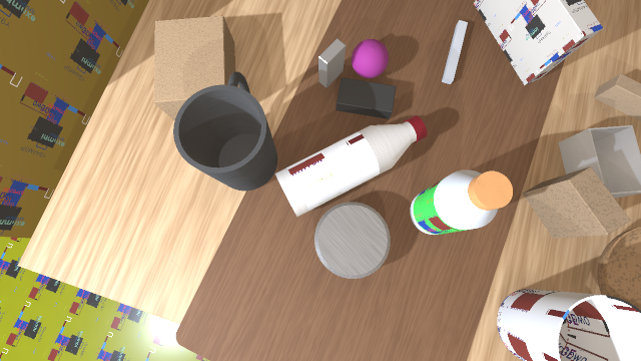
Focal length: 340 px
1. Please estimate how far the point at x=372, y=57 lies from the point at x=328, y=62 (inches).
2.3 inches.
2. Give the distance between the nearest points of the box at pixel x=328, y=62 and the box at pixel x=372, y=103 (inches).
0.4 inches.
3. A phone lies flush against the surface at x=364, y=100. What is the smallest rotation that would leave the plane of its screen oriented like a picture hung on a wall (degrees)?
90 degrees.
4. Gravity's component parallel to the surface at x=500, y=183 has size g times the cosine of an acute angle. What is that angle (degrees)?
90 degrees.
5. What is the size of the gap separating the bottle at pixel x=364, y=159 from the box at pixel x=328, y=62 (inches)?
3.2 inches.
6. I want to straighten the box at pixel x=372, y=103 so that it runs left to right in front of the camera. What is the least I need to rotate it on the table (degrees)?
10 degrees.
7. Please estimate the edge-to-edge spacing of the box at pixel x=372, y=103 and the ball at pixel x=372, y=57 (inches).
0.3 inches.
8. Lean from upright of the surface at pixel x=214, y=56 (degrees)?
90 degrees.
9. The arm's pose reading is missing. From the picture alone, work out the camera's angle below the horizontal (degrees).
78 degrees.
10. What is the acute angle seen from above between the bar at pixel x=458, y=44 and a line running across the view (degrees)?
73 degrees.
